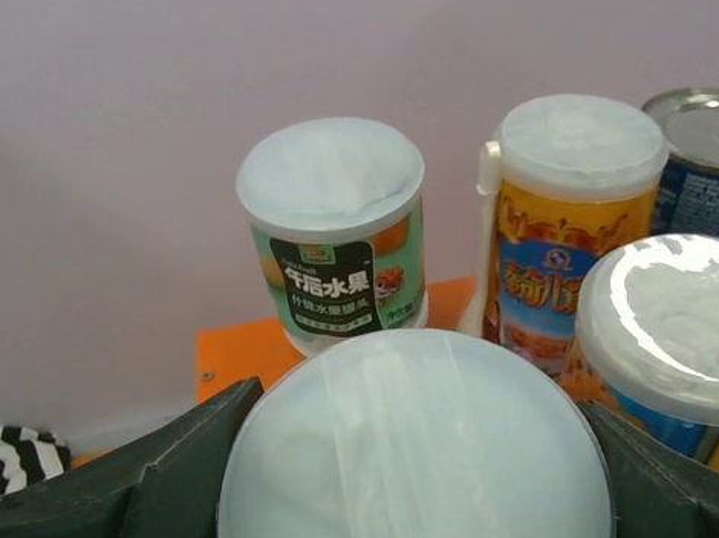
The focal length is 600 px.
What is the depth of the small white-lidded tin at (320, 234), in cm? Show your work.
True size: about 6.1 cm
Edges: (259, 251), (420, 208)
Size in the image = sqrt((420 - 259)^2 + (251 - 208)^2) = 167 px
Depth = focal length * true size / size in the image = 600 * 6.1 / 167 = 21.9 cm
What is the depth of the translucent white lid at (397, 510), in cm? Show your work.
True size: about 7.4 cm
Edges: (219, 510), (612, 510)
Size in the image = 612 - 219 = 393 px
Depth = focal length * true size / size in the image = 600 * 7.4 / 393 = 11.3 cm
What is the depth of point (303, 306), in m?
0.231
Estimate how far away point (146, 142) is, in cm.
52.6
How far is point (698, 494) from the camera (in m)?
0.085
